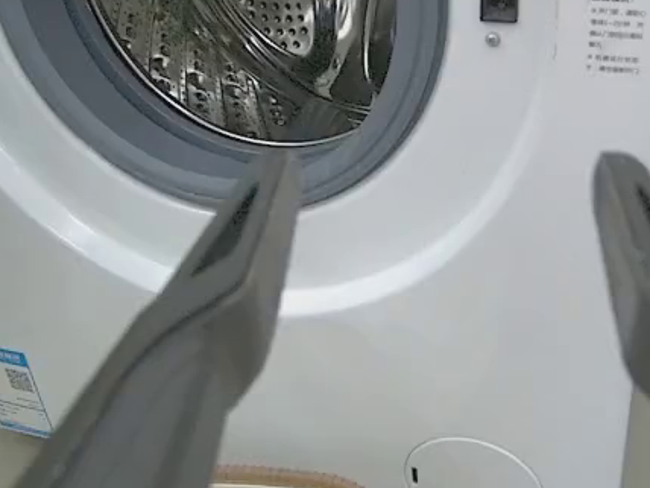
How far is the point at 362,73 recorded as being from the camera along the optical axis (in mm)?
879

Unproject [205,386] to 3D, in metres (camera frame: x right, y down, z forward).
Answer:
(-0.012, 0.014, 0.082)

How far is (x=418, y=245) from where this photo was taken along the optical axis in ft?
1.72

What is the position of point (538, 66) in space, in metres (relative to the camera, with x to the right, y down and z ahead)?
(0.126, -0.105, 0.422)

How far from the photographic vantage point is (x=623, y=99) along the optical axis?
15.56 inches

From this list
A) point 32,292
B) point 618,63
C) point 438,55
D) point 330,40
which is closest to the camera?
point 618,63

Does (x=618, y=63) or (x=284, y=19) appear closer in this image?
(x=618, y=63)

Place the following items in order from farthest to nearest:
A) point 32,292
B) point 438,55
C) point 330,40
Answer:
point 330,40, point 32,292, point 438,55

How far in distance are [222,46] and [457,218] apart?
0.51m

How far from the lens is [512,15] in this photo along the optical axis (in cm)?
41.2

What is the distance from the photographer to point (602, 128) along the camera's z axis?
0.41 m

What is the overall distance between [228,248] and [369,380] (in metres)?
0.51

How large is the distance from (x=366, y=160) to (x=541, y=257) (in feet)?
0.44

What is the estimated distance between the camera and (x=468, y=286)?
1.670ft

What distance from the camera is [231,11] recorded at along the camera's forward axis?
910mm

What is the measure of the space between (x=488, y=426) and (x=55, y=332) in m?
0.38

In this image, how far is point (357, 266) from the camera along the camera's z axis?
0.56 m

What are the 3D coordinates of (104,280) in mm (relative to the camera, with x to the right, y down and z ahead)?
(-175, 26, 642)

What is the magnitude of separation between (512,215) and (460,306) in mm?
85

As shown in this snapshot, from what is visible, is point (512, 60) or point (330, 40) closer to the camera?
point (512, 60)

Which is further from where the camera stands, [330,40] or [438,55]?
[330,40]

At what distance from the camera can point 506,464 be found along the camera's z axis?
58.8 cm

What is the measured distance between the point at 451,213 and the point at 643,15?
0.19 metres
